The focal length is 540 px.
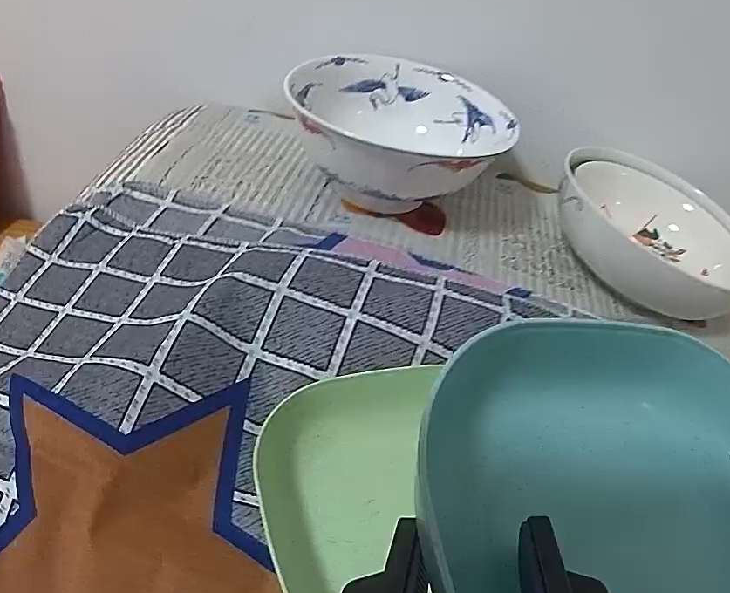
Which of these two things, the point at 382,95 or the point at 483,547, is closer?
the point at 483,547

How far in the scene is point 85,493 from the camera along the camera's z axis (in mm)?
200

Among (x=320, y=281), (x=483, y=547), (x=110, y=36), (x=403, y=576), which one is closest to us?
(x=403, y=576)

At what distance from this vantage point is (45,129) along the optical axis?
554 mm

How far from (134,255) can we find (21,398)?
0.431 feet

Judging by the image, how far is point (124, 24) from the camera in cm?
47.2

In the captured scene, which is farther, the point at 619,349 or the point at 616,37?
the point at 616,37

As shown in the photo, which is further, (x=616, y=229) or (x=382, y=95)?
(x=382, y=95)

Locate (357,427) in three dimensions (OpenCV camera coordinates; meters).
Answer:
(-0.005, 0.063, 0.257)

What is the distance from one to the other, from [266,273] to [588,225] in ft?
0.740

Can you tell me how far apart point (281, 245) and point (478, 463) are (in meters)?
0.236

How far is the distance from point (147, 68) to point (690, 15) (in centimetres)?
52.2

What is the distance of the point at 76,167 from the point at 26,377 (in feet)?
1.480

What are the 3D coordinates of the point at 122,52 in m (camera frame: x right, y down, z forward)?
(-0.266, -0.267, 0.492)

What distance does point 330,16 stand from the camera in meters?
0.450

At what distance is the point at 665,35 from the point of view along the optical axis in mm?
394

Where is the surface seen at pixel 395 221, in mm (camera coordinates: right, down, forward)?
(22, -58, 411)

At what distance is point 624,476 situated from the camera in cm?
14.2

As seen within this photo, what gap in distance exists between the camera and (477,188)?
1.564ft

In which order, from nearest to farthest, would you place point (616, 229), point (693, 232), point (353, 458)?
point (353, 458) → point (616, 229) → point (693, 232)

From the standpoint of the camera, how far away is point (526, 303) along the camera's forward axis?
33.3 centimetres

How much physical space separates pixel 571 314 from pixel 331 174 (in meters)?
0.193

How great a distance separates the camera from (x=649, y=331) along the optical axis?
156 mm
